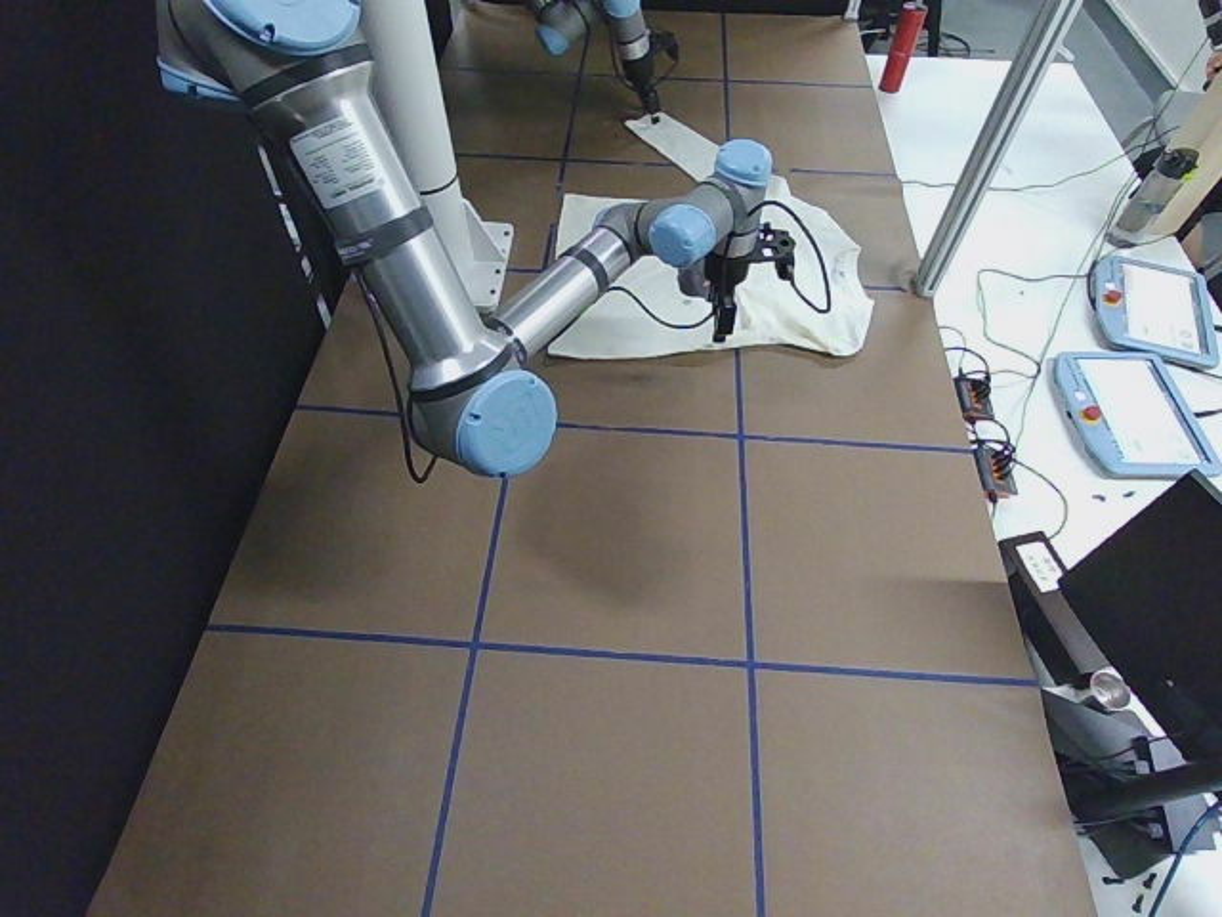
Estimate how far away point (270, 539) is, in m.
1.118
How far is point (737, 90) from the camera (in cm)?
189.8
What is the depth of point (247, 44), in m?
0.543
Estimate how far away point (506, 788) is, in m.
0.915
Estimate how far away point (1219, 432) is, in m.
1.376
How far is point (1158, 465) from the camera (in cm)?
128.9
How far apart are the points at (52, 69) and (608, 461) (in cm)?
85.3
